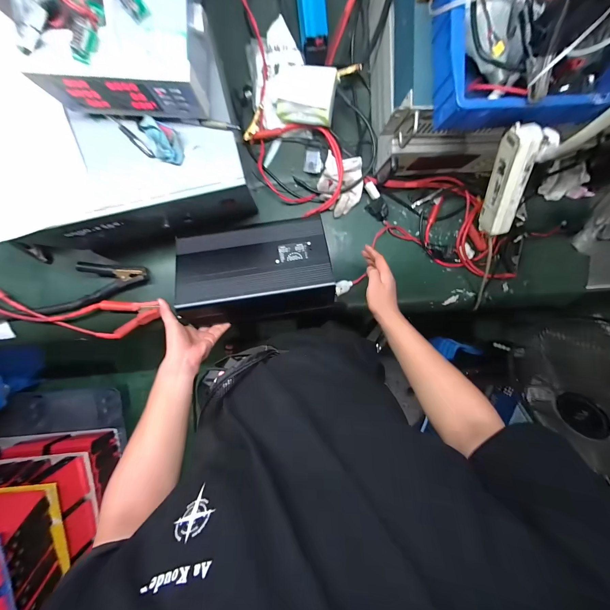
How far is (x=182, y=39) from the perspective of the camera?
34.5 cm

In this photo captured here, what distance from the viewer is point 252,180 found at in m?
0.664

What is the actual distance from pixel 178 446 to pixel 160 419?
54 mm

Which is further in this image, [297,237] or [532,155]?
[297,237]

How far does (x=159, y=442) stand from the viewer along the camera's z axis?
0.416 metres

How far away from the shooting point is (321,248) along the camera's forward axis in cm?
55.0

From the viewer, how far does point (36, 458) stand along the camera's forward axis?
1.180m

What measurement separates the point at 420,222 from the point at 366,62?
40.8 cm

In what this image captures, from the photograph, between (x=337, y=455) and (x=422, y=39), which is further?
(x=422, y=39)

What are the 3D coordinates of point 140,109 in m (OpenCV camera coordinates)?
(-0.258, -0.305, 0.417)

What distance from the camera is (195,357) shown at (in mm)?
506

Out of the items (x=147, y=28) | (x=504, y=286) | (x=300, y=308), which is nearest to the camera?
(x=147, y=28)

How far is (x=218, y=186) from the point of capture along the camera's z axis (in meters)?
0.462

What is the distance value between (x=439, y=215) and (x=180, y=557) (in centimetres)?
79.5

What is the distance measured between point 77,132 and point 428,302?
0.826 m

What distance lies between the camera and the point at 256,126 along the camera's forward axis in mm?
623

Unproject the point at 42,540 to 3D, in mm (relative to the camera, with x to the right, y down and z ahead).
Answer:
(-948, 850, 961)

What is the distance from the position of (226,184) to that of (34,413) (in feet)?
5.477

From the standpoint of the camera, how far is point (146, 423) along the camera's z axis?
16.77 inches

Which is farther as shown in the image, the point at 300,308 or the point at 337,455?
the point at 300,308

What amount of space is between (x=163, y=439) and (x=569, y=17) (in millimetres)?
765

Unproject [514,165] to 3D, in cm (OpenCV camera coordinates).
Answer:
(33.4, -22.3, 42.6)

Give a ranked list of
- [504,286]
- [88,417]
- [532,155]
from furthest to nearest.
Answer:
1. [88,417]
2. [504,286]
3. [532,155]
